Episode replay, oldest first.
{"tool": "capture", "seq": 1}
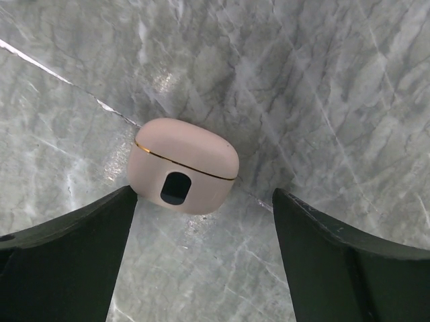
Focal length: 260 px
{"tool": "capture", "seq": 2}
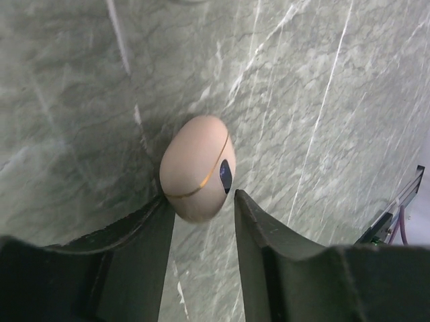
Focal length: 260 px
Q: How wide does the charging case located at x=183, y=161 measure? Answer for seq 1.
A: 5.3cm
